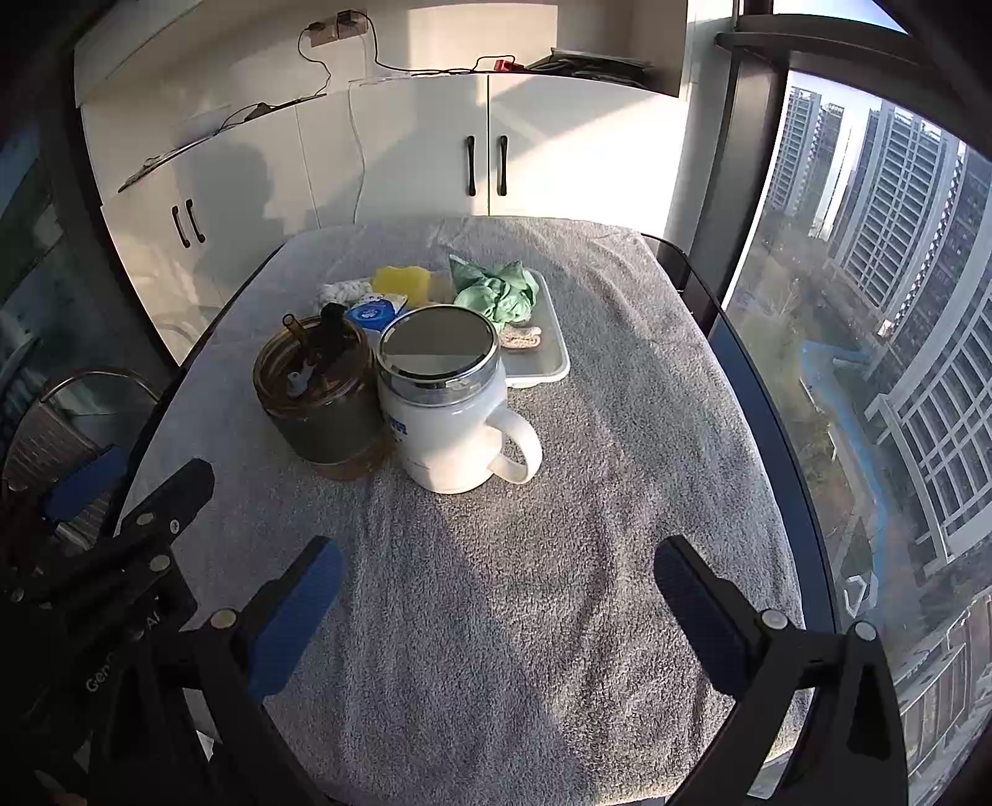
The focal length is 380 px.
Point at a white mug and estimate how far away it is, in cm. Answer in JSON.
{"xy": [442, 376], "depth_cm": 20.4}
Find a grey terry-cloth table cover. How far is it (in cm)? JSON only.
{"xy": [501, 650], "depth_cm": 22.0}
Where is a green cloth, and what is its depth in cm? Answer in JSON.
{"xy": [501, 292], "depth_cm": 33.8}
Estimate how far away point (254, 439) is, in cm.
32.1
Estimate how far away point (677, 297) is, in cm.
47.0
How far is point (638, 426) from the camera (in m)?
0.331
